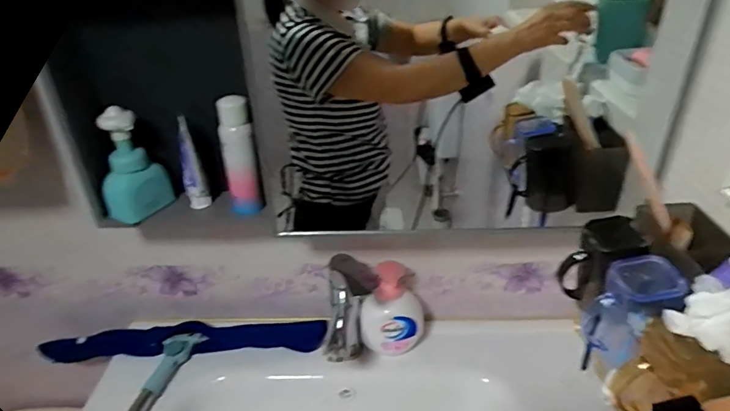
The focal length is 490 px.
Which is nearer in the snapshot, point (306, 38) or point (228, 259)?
point (228, 259)

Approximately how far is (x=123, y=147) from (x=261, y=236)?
234 mm

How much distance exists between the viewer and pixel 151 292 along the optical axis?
2.774 ft

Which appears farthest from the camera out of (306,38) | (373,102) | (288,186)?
(288,186)

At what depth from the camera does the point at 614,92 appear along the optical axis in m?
0.78

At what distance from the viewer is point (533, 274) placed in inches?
31.73

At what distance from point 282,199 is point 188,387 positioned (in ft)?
1.96

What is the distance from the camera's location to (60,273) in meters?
0.84

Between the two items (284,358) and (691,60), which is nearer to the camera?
(691,60)

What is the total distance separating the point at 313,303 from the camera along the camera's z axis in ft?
2.84

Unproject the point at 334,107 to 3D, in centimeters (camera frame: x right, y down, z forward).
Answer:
(-6.8, -21.5, 107.0)

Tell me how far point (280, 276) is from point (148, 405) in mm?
274

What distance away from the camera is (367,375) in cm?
81.7

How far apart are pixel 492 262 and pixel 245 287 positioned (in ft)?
1.37

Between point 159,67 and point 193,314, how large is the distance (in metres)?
0.45

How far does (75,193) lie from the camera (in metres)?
0.74

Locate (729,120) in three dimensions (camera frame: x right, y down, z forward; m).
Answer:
(0.369, -0.086, 0.494)

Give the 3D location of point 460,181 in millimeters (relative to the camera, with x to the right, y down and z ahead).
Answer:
(395, -100, 2029)

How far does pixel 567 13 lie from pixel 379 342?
2.014 ft

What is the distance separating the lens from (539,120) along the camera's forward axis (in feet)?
2.67

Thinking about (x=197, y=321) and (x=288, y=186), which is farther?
(x=288, y=186)

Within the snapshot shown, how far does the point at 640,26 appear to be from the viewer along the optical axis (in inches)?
32.67

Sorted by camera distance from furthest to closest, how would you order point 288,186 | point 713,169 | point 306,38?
point 288,186, point 306,38, point 713,169
